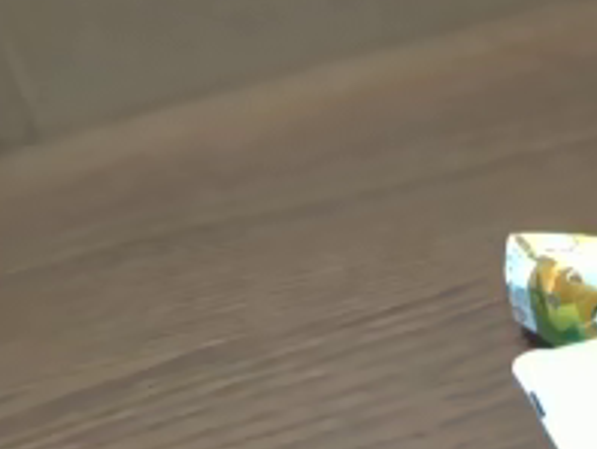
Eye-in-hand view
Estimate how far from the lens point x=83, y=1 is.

Somewhere near 597 millimeters.

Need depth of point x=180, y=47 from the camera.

Close to 617 millimeters.

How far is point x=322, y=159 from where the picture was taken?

Approximately 520 millimeters.

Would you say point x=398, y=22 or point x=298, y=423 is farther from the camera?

Point x=398, y=22 is the farther one.

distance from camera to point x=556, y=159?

The camera is 464 millimeters from point x=556, y=159.

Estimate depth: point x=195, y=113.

Estimated at 609 millimeters.

